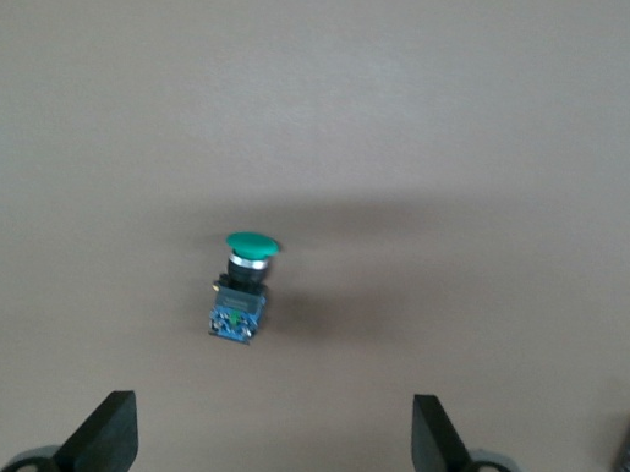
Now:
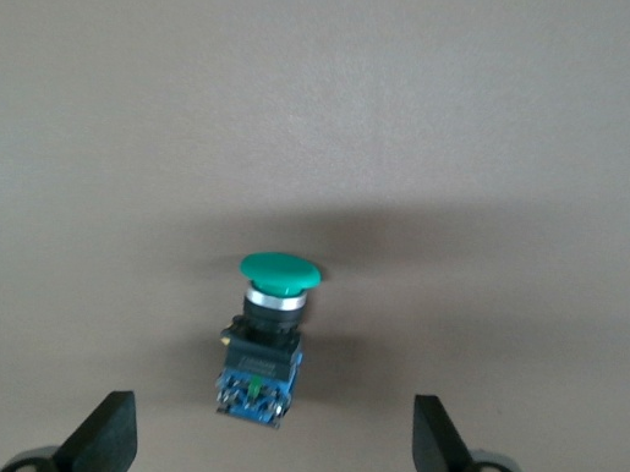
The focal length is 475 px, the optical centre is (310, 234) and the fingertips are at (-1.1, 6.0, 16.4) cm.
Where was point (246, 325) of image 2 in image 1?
[229, 278]
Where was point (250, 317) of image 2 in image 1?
[232, 272]
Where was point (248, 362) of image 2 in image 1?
[230, 301]
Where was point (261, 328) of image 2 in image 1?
[239, 279]
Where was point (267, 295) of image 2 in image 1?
[243, 258]
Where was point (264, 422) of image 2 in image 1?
[240, 341]
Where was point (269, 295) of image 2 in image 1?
[245, 258]
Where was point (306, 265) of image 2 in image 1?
[268, 241]
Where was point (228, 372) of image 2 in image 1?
[216, 308]
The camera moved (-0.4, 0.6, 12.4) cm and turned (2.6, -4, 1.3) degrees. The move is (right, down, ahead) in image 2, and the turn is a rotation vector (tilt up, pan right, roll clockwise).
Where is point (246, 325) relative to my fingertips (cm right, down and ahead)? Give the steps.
Same point in image 1: (229, 278)
Lens distortion: small
Without the rotation = (229, 278) rotated by (-2.6, 4, -1.3) degrees = (264, 301)
Parallax in y = 301 - 325 = -24 px
Pixels from centre = 301 - 234 = 67 px
Depth = (focal length × move down - pixels from centre × move ahead) / parallax = (475 × 0.6 - 67 × 12.4) / (-24) = (285 - 830.8) / (-24) = -545.8 / (-24) = 22.7 cm
Right of the camera = (x - centre x) × depth / focal length = (246 - 310) × 22.7 / 475 = -3.1 cm
Down from the camera = (y - centre y) × depth / focal length = (325 - 234) × 22.7 / 475 = 4.3 cm
Offset = (right, down, depth) - fingertips = (-3.1, 4.3, 22.7) - (-1.1, 6.0, 16.4) = (-2.0, -1.7, 6.3) cm
Between the fingers? no
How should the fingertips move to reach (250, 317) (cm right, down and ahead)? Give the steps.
Same point in image 1: (232, 272)
Lens distortion: small
Without the rotation = (232, 272) rotated by (-2.6, 4, -1.3) degrees = (267, 295)
Parallax in y = 295 - 317 = -22 px
Pixels from centre = 295 - 234 = 61 px
Depth = (focal length × move down - pixels from centre × move ahead) / parallax = (475 × 0.6 - 61 × 12.4) / (-22) = (285 - 756.4) / (-22) = -471.4 / (-22) = 21.4 cm
Right of the camera = (x - centre x) × depth / focal length = (250 - 310) × 21.4 / 475 = -2.7 cm
Down from the camera = (y - centre y) × depth / focal length = (317 - 234) × 21.4 / 475 = 3.7 cm
Offset = (right, down, depth) - fingertips = (-2.7, 3.7, 21.4) - (-1.1, 6.0, 16.4) = (-1.6, -2.3, 5.0) cm
Between the fingers? no
